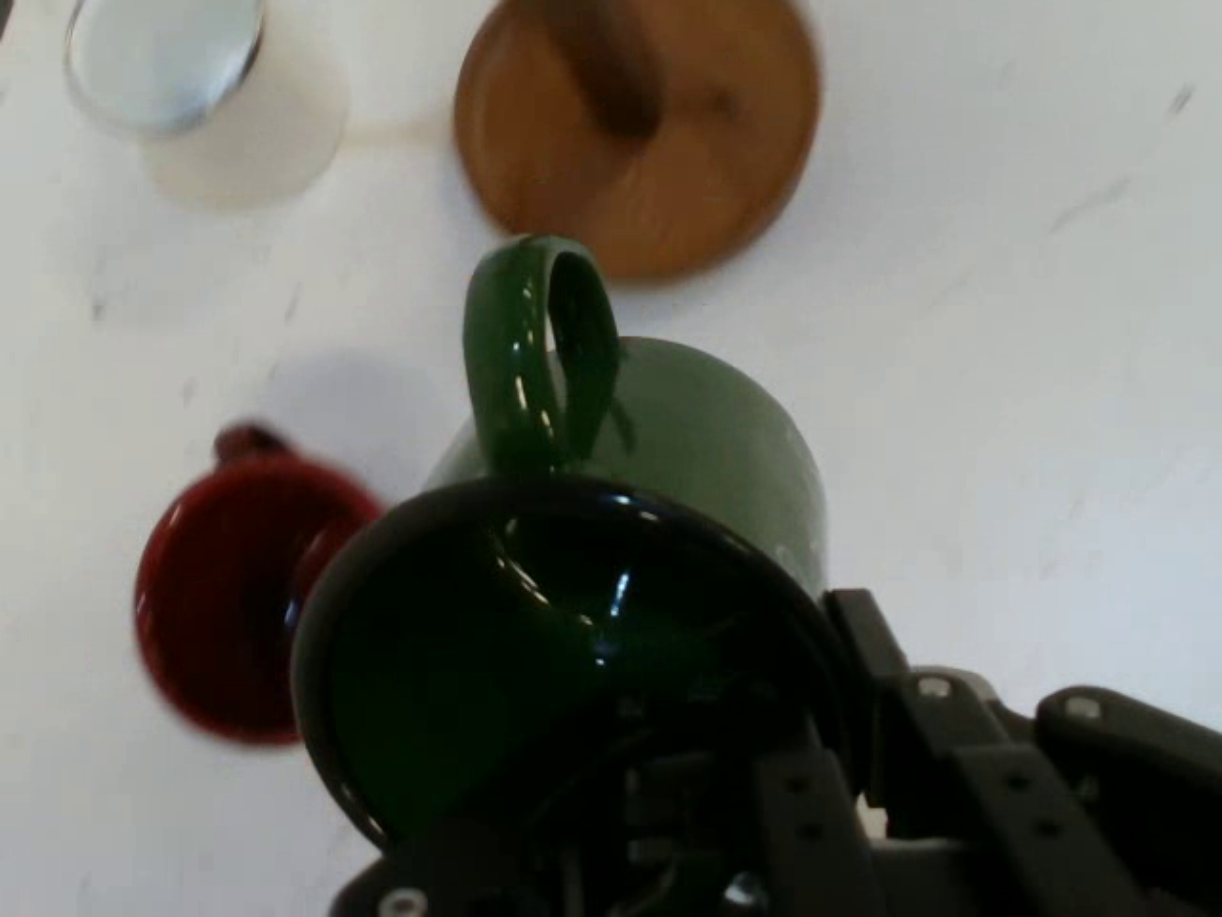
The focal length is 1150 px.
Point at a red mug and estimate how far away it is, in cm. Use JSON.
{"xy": [222, 591], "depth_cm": 42.2}
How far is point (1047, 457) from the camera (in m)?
0.408
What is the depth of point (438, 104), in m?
0.498
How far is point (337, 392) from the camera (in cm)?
48.4
